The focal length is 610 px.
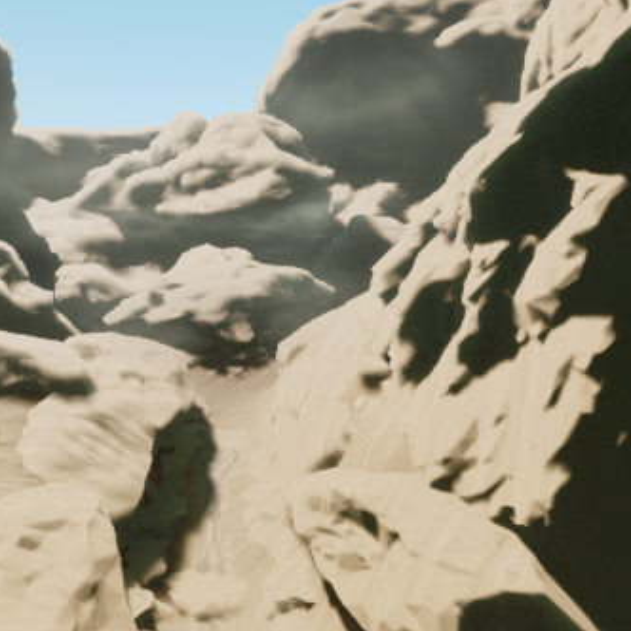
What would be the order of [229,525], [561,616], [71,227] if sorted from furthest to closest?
1. [71,227]
2. [229,525]
3. [561,616]

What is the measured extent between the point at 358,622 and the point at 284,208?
61.3 metres

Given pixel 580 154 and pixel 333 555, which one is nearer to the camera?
pixel 580 154

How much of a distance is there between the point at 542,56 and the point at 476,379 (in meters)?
32.1

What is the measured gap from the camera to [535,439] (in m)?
15.7

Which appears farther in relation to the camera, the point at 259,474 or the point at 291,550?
the point at 259,474

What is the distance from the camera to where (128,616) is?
1709 cm

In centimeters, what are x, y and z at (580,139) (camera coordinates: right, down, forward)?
(673, -458, 1592)

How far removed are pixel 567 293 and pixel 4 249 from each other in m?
35.2

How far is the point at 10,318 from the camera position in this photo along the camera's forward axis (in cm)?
3489

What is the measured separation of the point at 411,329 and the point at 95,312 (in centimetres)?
4856

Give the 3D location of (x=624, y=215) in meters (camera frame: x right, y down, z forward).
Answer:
(6.92, -2.33, 14.27)

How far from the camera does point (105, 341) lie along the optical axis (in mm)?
33950

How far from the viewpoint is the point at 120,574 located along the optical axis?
1820 cm

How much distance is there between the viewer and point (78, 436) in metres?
25.1

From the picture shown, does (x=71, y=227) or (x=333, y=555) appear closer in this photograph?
(x=333, y=555)

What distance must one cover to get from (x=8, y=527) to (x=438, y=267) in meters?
16.4

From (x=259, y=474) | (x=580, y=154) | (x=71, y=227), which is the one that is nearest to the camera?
(x=580, y=154)

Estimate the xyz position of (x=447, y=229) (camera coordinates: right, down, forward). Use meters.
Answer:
(4.72, -3.24, 22.45)

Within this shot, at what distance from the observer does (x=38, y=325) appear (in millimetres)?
36376

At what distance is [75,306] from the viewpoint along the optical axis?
2381 inches

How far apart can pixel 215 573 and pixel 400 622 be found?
9946mm

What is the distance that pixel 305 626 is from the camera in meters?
20.4
